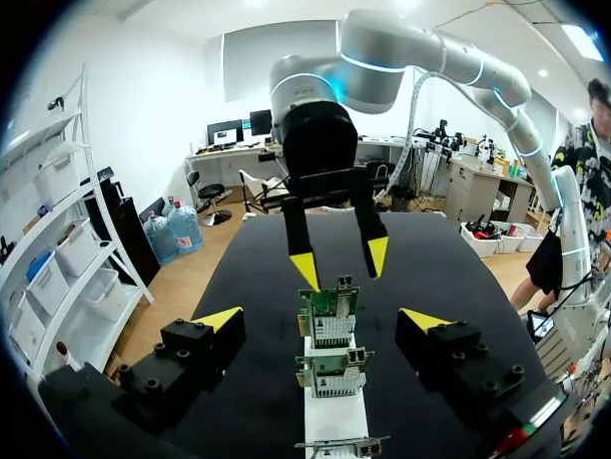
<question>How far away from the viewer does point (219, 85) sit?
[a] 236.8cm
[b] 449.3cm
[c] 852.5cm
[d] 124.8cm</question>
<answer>a</answer>
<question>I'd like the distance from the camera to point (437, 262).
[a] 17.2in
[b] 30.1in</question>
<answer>a</answer>
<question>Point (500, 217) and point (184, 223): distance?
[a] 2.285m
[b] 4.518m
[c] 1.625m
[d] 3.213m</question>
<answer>d</answer>
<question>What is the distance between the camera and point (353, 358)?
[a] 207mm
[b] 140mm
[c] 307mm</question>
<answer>b</answer>
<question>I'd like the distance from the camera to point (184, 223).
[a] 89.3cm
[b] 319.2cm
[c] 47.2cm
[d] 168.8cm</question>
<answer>d</answer>
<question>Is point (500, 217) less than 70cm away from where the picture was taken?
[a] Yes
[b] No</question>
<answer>b</answer>
